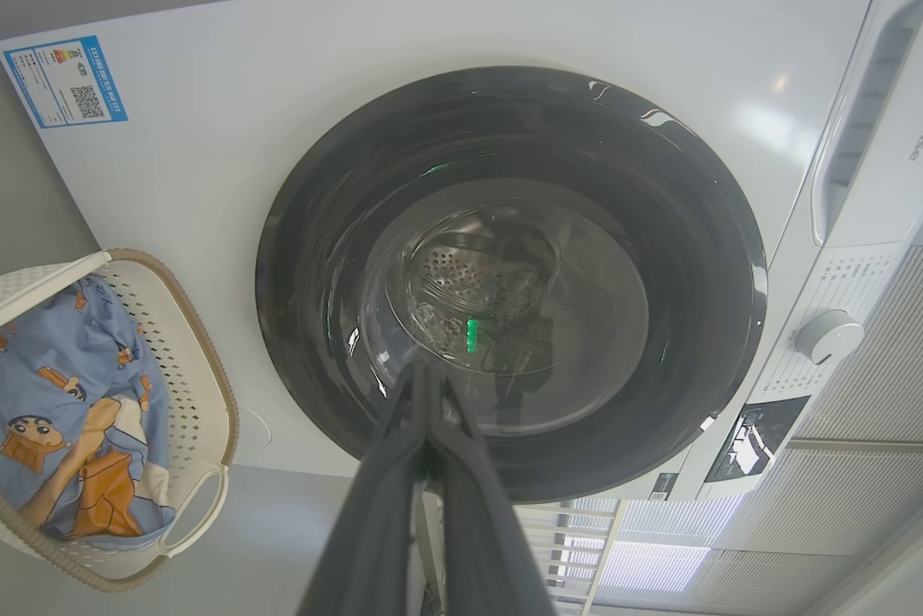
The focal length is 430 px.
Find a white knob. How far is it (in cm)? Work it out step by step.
Pixel: (828, 336)
Opposite edges: (808, 358), (850, 316)
Size in pixels = sqrt((850 - 808)^2 + (358 - 316)^2) = 59 px
Actual size ≈ 5.1 cm
Depth = focal length * actual size / size in pixels = 430 * 5.1 / 59 = 37.2 cm
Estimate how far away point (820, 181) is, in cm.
32.0
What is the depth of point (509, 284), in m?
0.461
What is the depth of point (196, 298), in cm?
46.1
